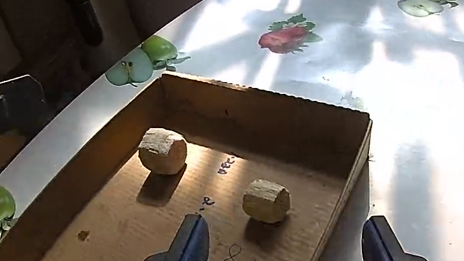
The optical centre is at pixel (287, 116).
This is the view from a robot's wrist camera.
x, y, z in cm of the beige chunk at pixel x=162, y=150 relative to the camera (x right, y up, z backward)?
Answer: (-9.0, -1.7, -25.9)
